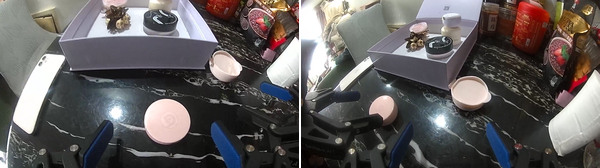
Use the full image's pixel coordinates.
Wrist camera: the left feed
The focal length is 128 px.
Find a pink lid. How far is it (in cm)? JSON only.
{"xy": [167, 123], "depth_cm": 12.9}
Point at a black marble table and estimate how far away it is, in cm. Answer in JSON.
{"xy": [104, 96], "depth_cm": 15.8}
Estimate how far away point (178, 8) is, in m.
0.305
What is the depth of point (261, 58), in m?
0.285
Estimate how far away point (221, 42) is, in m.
0.275
